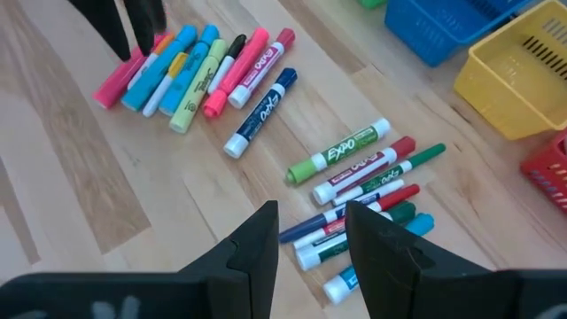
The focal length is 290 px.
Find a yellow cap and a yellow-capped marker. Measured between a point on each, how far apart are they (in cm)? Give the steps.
Yellow cap: pixel (175, 66), depth: about 31.5 cm
Yellow-capped marker: pixel (182, 119), depth: about 28.7 cm
Gap across the image: about 6.4 cm
Depth gap = 31.5 - 28.7 = 2.8 cm
Distance = sqrt(gap across the image^2 + depth gap^2) = sqrt(6.4^2 + 2.8^2) = 7.0 cm
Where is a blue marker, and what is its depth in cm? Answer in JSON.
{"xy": [136, 97], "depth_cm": 29.6}
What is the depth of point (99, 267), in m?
0.246
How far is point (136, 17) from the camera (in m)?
0.231
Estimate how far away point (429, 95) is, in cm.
33.8
